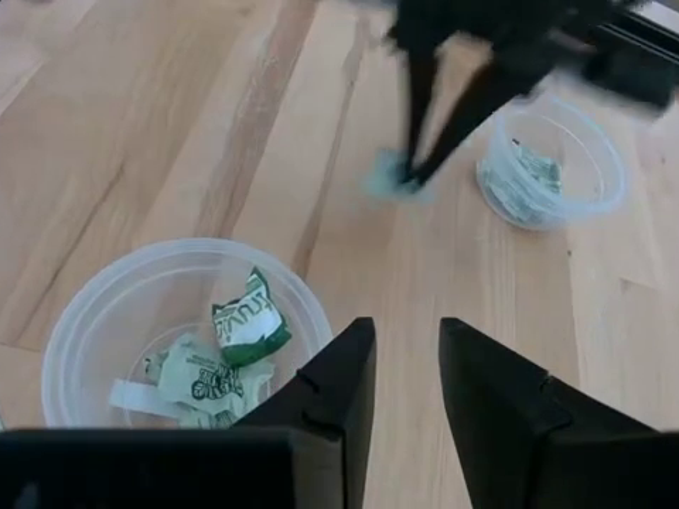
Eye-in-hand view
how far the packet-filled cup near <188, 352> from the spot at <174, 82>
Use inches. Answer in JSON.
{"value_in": 8}
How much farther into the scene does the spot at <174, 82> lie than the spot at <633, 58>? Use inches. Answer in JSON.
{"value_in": 5}
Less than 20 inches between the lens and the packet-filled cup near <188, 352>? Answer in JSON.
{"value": true}
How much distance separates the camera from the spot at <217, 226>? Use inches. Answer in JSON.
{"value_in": 11}
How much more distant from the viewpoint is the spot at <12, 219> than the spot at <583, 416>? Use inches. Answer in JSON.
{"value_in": 7}
